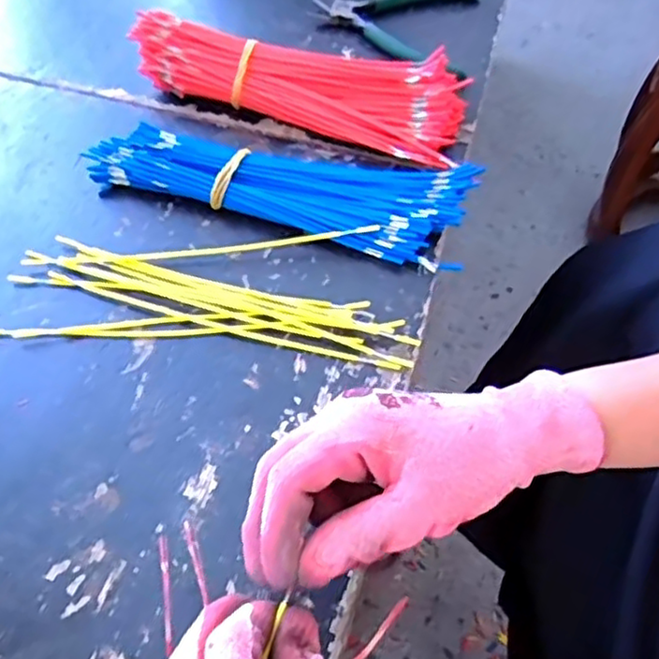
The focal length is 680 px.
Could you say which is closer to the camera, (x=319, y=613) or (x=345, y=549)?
(x=345, y=549)

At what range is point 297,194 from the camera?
456 millimetres

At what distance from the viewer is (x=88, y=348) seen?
1.350 feet

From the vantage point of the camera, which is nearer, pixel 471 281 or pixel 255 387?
pixel 255 387

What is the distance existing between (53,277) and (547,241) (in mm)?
910

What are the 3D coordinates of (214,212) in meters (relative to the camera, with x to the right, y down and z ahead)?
(-0.079, -0.080, 0.468)

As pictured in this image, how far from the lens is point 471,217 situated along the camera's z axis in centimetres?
122.9

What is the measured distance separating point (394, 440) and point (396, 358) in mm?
128

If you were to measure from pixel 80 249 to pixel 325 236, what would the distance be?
0.162 m

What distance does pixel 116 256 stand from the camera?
445 millimetres

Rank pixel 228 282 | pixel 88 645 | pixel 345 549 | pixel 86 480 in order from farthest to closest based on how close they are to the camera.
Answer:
pixel 228 282 > pixel 86 480 > pixel 88 645 > pixel 345 549

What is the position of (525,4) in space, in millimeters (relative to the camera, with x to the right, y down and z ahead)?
(433, -719, 1503)

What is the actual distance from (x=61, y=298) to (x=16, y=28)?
28.2cm

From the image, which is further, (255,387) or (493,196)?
(493,196)

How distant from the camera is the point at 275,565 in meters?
0.276

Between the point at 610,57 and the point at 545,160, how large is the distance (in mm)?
377

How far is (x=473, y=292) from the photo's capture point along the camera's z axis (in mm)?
1126

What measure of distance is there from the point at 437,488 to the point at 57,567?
0.200 meters

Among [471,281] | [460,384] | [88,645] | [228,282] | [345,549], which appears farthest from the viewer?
[471,281]

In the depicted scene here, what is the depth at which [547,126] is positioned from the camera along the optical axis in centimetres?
132.4

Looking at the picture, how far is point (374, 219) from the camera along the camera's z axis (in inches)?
17.60

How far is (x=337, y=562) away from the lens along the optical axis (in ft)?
0.900

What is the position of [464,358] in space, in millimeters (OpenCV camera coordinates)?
(211, 44, 1059)
